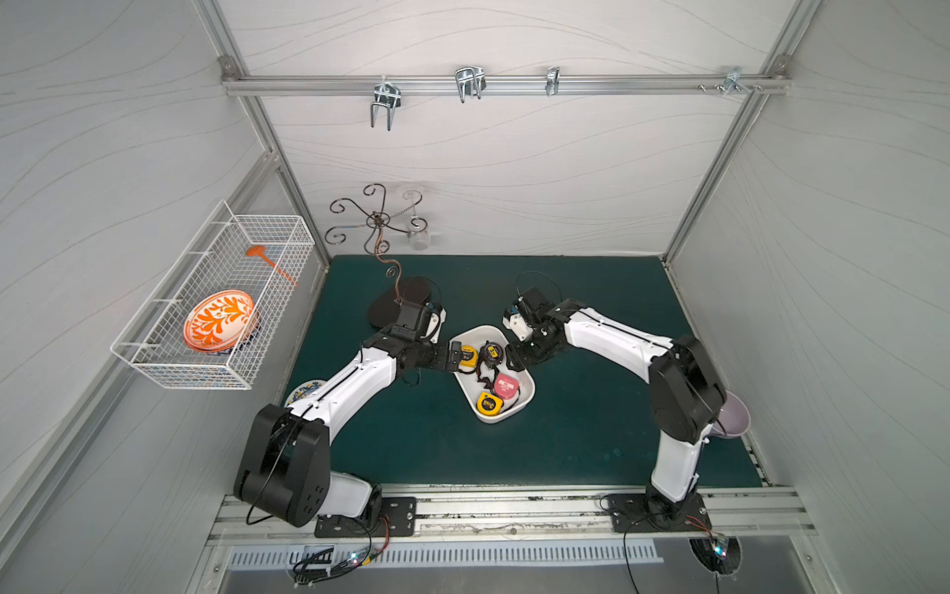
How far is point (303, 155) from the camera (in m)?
0.97
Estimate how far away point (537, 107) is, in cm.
88.9
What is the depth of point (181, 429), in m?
0.66
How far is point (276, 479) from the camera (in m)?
0.44
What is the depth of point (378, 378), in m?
0.57
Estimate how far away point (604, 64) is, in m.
0.81
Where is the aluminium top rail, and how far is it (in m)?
(462, 84), 0.776 m
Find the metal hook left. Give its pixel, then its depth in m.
(387, 94), 0.796 m
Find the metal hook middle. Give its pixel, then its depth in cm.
(471, 81), 78.2 cm
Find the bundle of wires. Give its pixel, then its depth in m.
(369, 550), 0.668 m
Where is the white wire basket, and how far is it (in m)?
(215, 317), 0.646 m
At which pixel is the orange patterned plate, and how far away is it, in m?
(216, 323), 0.645 m
